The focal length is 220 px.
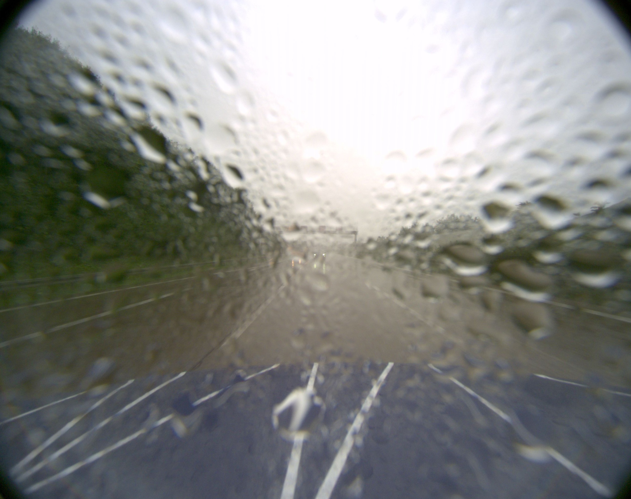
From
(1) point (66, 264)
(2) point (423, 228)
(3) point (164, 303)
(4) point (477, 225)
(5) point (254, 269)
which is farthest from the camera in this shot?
(2) point (423, 228)

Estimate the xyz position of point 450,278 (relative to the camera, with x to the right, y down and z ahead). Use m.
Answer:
(6.95, 1.39, 11.50)

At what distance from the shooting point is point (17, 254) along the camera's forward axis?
1138cm

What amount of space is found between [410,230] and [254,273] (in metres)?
66.3

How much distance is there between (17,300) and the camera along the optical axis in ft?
29.6

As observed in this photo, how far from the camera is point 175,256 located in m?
22.2

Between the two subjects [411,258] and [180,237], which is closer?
[411,258]

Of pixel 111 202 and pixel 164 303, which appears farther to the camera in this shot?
pixel 111 202

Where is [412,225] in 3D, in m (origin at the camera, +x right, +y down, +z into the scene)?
(31.47, -8.54, 72.89)

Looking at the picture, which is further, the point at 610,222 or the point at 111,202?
the point at 610,222

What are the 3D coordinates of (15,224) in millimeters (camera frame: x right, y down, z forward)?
(-14410, -1329, 10594)

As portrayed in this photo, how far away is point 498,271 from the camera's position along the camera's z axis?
9.02 metres

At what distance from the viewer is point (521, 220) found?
108ft

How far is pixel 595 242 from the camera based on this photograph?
20.3 ft

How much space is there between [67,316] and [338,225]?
49.6 metres

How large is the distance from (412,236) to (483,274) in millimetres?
67730

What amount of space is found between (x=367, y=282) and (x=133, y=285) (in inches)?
477

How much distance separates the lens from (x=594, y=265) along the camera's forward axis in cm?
611

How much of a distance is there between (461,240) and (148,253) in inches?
1352

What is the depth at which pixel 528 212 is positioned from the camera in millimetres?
31863

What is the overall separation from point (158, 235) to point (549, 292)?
25.4m

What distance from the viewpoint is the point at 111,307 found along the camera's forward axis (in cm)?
712

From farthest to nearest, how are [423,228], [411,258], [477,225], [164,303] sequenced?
[423,228]
[477,225]
[411,258]
[164,303]
